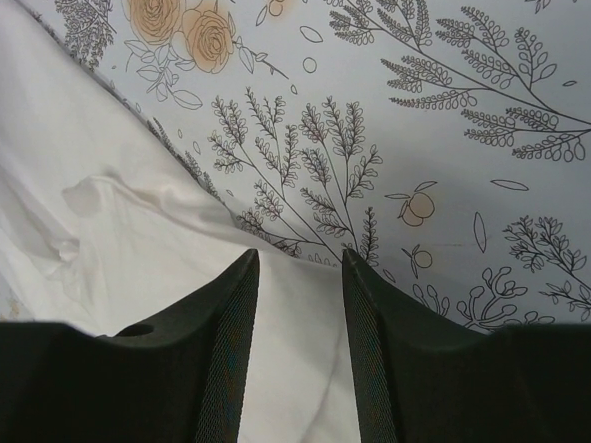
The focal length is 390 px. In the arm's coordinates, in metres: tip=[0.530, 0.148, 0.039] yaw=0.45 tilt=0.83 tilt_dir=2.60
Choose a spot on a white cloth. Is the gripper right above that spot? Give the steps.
White cloth: at (101, 233)
Where the gripper would land: (326, 243)
Gap right in the image ≈ -0.151 m
Gap up in the image ≈ -0.015 m, after correcting for the viewing angle (in raw pixels, the point is above the landing spot)
Image right, in the arm's axes = (cos(yaw), sin(yaw)) = (cos(0.45), sin(0.45)) = (0.900, 0.435)
Image up, in the arm's axes = (-sin(yaw), cos(yaw)) = (-0.435, 0.900)
Move = gap right · image right + gap up · image up = -0.151 · (0.900, 0.435) + (-0.015) · (-0.435, 0.900) = (-0.129, -0.079) m
Goal = tip + move = (0.530, 0.148) + (-0.129, -0.079) = (0.401, 0.069) m
Distance to move = √((-0.129)² + (-0.079)²) = 0.151 m
Lined up (within 0.02 m)? 0.151 ≥ 0.02, so no
